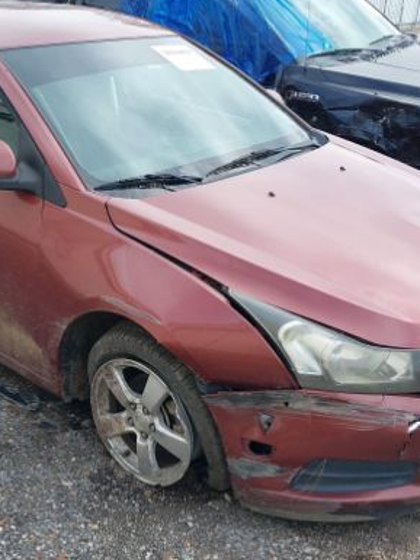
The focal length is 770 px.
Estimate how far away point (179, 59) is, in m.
3.975
